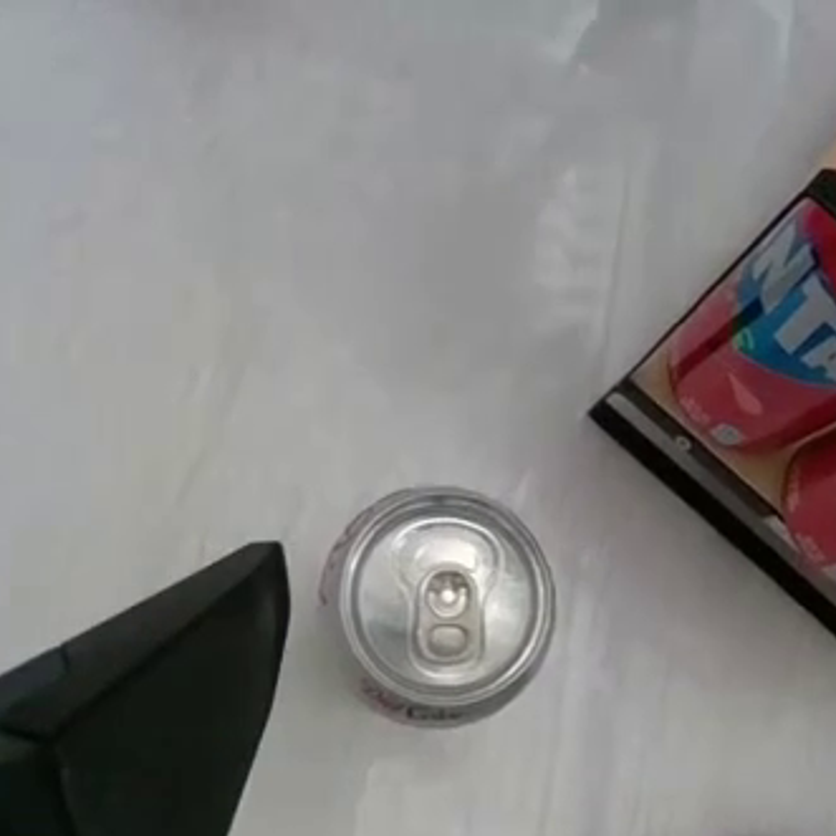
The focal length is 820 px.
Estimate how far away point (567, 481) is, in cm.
35.3
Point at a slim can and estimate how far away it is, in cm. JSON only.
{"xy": [806, 337], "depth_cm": 23.9}
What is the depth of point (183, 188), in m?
0.355
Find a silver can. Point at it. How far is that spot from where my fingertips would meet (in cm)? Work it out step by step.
Where the fingertips would meet: pixel (570, 593), depth ≈ 10.9 cm
Silver can: pixel (435, 579), depth ≈ 21.0 cm
Forward = object depth - fingertip depth = 21.0 - 10.9 = 10.1 cm
Right of the fingertips ≈ -2.5 cm
Down from the fingertips ≈ 1.3 cm
Distance = sqrt(forward^2 + right^2 + down^2) = sqrt(10.1^2 + (-2.5)^2 + 1.3^2) = 10.5 cm
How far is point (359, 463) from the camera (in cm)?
33.6
